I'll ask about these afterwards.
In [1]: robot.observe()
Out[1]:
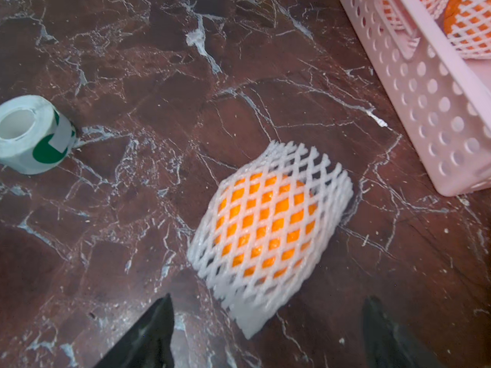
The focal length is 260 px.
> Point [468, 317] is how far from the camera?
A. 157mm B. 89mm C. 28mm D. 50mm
A
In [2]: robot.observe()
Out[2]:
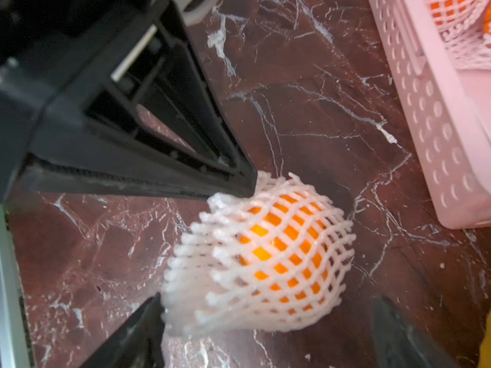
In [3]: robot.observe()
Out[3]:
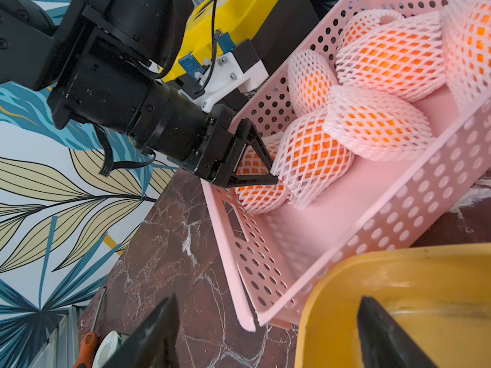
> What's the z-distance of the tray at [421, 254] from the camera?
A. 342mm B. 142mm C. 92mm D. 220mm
B
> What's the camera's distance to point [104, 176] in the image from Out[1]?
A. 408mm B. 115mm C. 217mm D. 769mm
C
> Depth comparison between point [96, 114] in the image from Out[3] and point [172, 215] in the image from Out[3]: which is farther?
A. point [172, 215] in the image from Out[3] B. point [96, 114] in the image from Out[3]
A
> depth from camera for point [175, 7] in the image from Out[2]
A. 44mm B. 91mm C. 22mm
B
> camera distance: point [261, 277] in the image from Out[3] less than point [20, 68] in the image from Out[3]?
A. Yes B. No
B
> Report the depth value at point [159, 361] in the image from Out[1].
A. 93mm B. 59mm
A
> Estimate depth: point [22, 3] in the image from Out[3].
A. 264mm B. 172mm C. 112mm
B
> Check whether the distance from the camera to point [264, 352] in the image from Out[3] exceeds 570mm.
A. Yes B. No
B
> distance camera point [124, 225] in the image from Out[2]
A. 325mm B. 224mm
B
